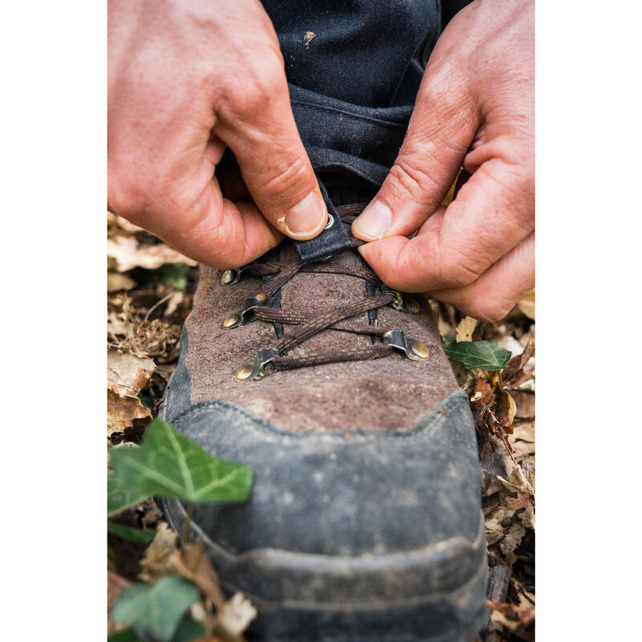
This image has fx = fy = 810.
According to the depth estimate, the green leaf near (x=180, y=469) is 26.4 cm from the camera.
